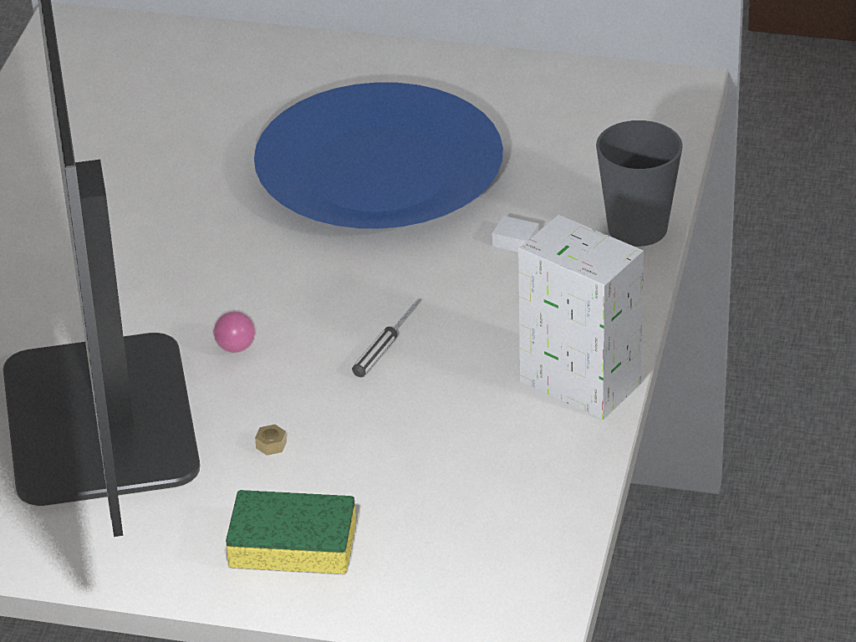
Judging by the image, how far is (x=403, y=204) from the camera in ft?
9.956

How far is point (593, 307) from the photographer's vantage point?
269.4 cm

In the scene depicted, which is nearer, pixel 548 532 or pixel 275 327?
pixel 548 532

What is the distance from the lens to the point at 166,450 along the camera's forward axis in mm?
2740

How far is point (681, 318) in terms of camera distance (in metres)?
3.446

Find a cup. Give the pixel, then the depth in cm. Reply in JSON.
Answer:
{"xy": [639, 179], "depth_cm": 290.8}

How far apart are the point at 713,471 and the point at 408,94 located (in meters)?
0.703

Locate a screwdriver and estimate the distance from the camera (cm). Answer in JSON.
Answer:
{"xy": [379, 347], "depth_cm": 284.2}

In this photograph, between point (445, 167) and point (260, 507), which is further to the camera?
point (445, 167)

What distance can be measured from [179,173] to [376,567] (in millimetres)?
636

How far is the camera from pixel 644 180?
2909 millimetres

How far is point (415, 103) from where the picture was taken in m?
3.154

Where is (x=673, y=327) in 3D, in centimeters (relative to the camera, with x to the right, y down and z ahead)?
(28.7, 0.7, 345.7)

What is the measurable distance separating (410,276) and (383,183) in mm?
154

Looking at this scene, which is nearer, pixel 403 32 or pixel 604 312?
pixel 604 312

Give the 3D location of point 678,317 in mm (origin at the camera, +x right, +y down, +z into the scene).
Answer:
(292, -4, 3446)

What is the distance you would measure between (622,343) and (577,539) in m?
0.206

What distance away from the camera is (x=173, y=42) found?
10.782 ft

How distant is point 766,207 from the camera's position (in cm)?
405.0
